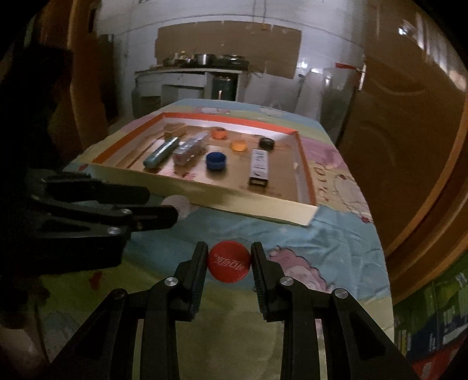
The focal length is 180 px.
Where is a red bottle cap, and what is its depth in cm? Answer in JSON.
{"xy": [230, 266], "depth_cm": 10.6}
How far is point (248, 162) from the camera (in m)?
0.275
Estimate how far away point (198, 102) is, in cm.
58.9
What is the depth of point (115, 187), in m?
0.137
